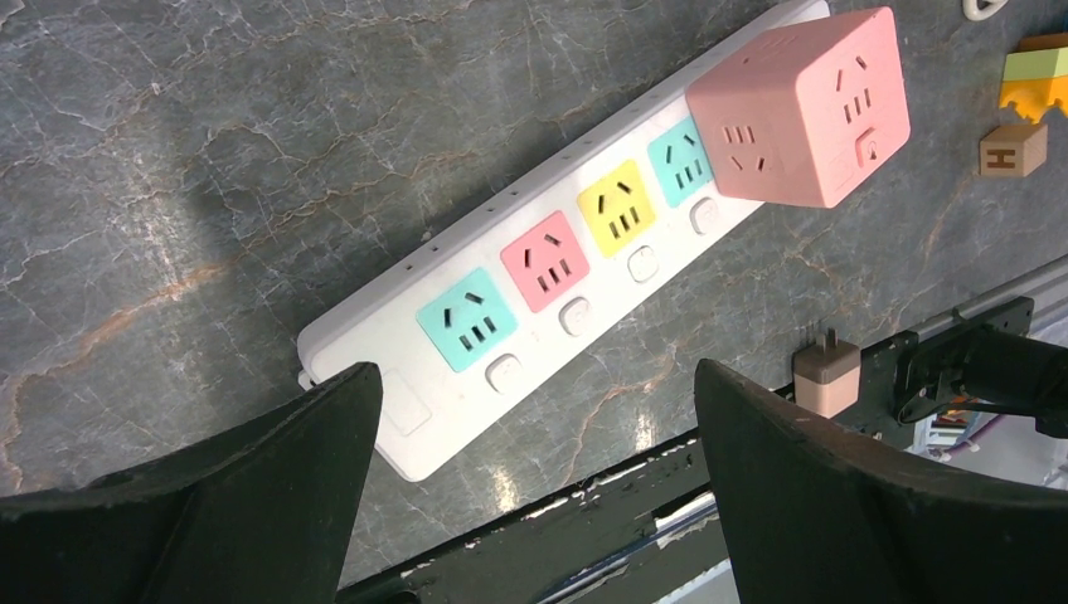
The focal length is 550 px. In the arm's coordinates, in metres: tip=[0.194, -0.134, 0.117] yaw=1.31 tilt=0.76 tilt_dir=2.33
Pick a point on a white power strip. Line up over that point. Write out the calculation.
White power strip: at (561, 308)
Going straight down, the gripper lands at: (447, 306)
Error right in the picture ≈ 0.053 m
Error up in the picture ≈ -0.009 m
Picture right, in the arm's axes = (cos(yaw), sin(yaw)) = (cos(1.31), sin(1.31)) = (0.258, 0.966)
Picture up, in the arm's axes = (-sin(yaw), cos(yaw)) = (-0.966, 0.258)
Move = error right · picture right + error up · picture up = 0.053 · (0.258, 0.966) + (-0.009) · (-0.966, 0.258) = (0.022, 0.049) m
New position = tip + move = (0.194, -0.134) + (0.022, 0.049) = (0.216, -0.085) m
Distance to move = √(0.022² + 0.049²) = 0.054 m
Already lined up (within 0.02 m)? 0.054 ≥ 0.02, so no
